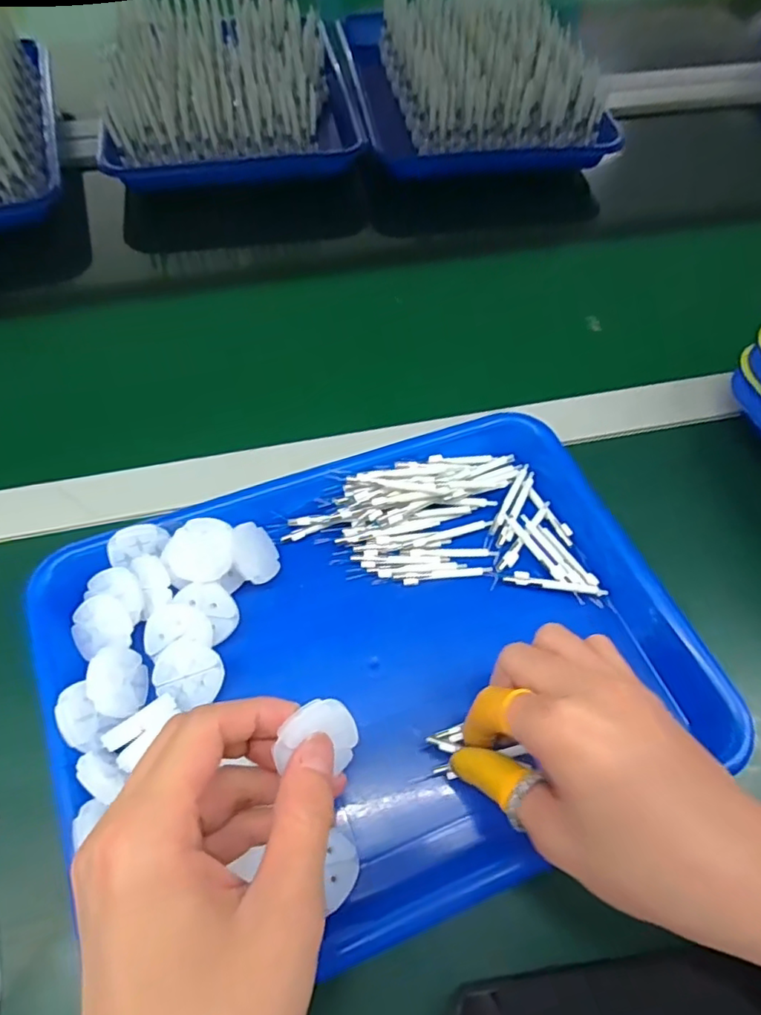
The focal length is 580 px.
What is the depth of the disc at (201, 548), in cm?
31.4
